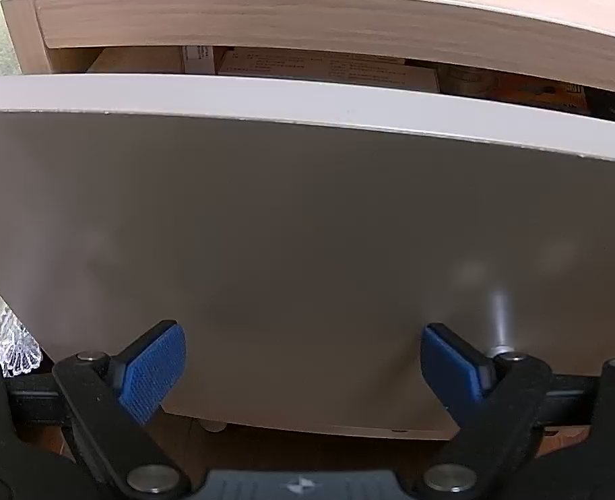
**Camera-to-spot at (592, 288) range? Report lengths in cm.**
13.2

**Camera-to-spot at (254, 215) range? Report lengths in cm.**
12.0

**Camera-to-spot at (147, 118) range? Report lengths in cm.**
10.1

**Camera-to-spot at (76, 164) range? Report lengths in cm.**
11.3

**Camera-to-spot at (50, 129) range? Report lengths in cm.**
10.6

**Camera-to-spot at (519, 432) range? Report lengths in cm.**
7.5

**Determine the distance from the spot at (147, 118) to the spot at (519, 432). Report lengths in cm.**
9.2

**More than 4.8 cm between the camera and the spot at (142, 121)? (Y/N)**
Y.

